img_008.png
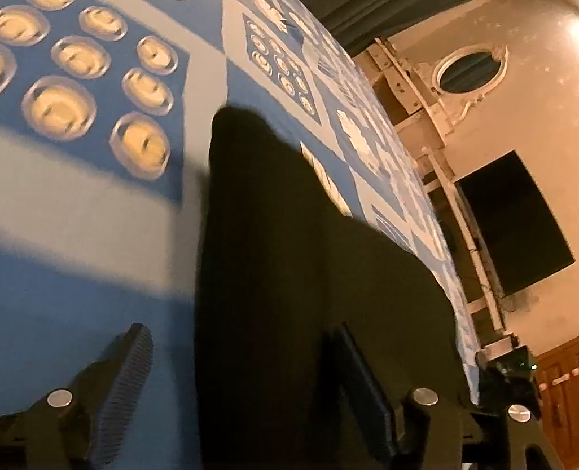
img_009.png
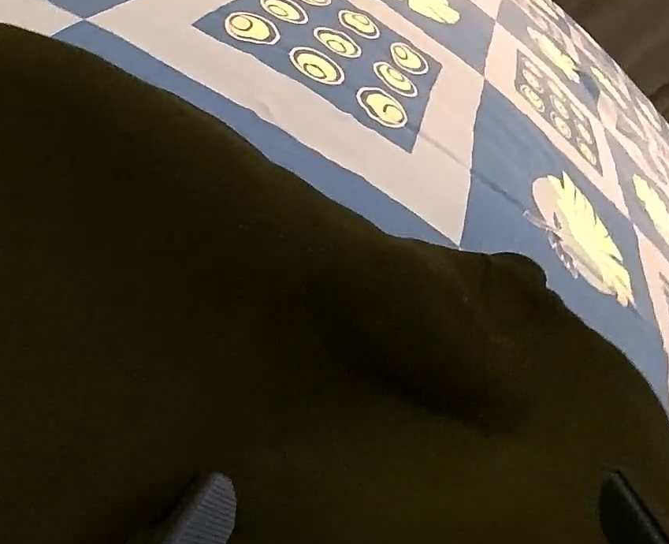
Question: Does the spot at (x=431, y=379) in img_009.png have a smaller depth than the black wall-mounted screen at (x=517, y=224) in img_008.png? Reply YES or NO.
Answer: YES

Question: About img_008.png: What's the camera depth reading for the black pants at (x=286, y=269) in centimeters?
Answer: 13.6 cm

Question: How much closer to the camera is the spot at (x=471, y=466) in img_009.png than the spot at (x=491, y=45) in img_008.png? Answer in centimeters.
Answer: 228.0 cm

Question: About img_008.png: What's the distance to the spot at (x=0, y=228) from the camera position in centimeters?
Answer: 8.5 cm

